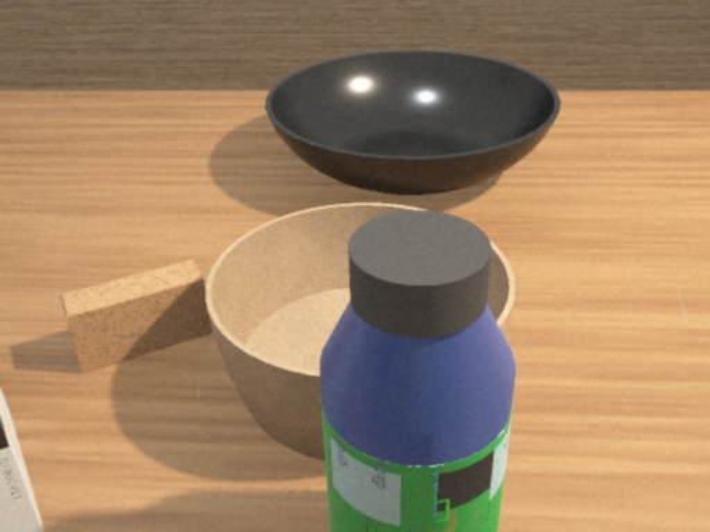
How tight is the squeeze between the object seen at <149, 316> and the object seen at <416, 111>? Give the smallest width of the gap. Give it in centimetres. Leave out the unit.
8.9
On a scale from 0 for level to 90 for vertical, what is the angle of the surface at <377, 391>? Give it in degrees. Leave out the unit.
65
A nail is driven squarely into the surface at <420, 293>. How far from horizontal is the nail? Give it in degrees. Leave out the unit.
1
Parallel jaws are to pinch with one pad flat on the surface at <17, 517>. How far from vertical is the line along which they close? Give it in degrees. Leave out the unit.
90
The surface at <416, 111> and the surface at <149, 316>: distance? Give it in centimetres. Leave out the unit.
23.9
